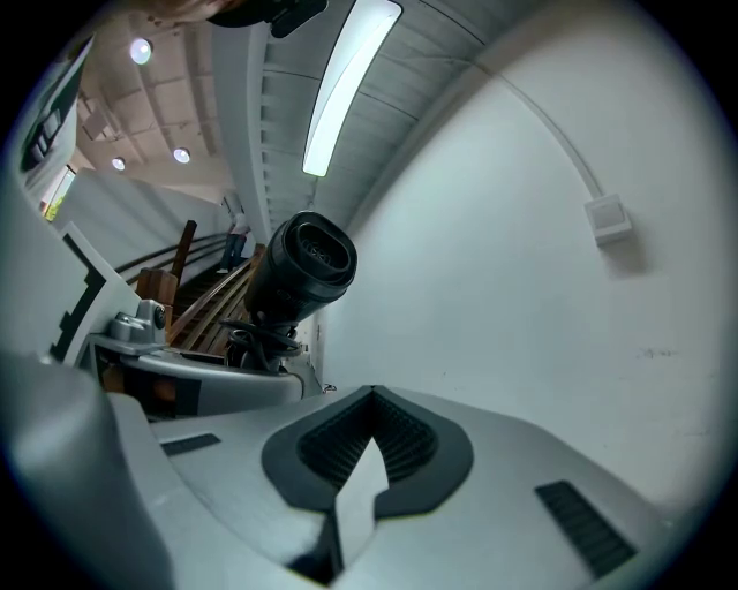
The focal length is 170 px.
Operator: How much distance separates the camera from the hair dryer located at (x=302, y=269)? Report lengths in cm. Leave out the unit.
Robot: 10.1
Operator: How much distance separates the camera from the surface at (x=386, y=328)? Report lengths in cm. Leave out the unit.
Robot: 101.9
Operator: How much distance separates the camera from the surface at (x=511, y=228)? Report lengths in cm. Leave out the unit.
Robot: 40.5
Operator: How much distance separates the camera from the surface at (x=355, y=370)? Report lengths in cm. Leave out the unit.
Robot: 139.2
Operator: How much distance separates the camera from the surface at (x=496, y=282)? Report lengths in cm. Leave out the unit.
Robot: 44.6
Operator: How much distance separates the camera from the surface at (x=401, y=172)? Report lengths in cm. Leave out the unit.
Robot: 108.3
